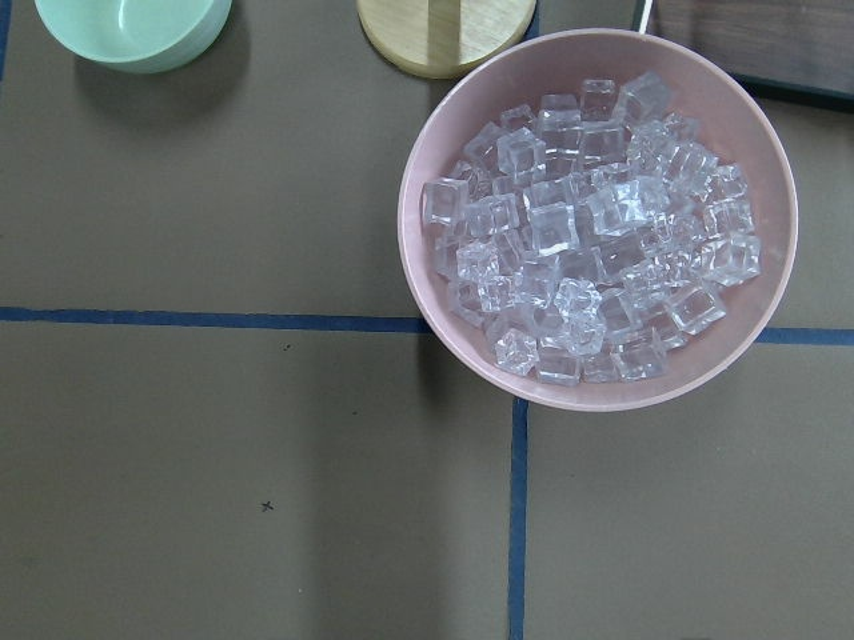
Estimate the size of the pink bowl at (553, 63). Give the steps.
True size ≈ 20.5 cm
Opposite edges: (398, 220), (795, 220)
Apparent size = 795 - 398 = 397 px
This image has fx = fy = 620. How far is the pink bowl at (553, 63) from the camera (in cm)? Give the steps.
Depth = focal length · true size / apparent size = 620 · 20.5 / 397 = 32.0 cm
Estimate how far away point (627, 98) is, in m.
0.35
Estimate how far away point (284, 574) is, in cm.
41.0
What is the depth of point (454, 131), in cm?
35.4
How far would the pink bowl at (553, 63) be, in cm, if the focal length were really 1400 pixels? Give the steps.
Depth = focal length · true size / apparent size = 1400 · 20.5 / 397 = 72.3 cm
